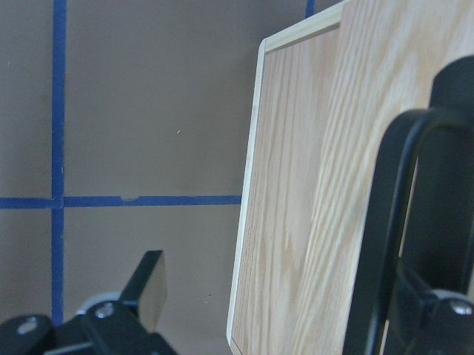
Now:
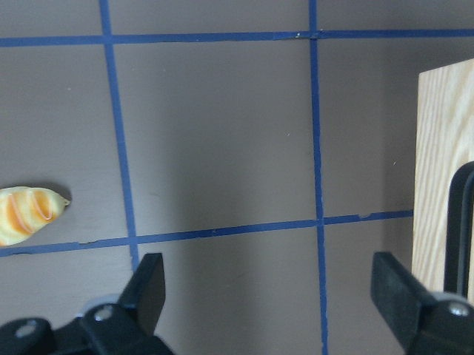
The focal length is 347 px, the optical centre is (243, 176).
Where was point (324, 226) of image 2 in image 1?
[64, 209]
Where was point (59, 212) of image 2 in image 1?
out of view
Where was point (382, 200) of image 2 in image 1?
[158, 180]
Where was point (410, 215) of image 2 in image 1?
[196, 203]
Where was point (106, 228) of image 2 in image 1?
out of view
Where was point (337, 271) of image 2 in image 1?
[82, 274]
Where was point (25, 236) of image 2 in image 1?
out of view
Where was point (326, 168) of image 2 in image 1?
[73, 124]
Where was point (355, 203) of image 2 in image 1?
[117, 181]
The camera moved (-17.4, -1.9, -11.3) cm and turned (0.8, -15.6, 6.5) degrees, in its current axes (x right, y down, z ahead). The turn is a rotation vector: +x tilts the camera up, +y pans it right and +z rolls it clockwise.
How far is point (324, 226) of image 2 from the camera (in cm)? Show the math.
Match in image 1: (64, 209)
Lens distortion: small
Corrected for the turn = (64, 209) rotated by (-0.8, 15.6, -6.5) degrees = (175, 224)
Shift in x = 175 - 324 = -149 px
Pixels from centre = 175 - 243 = -68 px
Depth = (focal length * move right - pixels from centre * move ahead) / shift = (347 * (-17.4) - (-68) * (-11.3)) / (-149) = (-6037.8 - 768.4) / (-149) = -6806.2 / (-149) = 45.7 cm
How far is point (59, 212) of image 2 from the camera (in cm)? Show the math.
Match in image 1: out of view, so can't triangulate
Depth ~ 39.1 cm
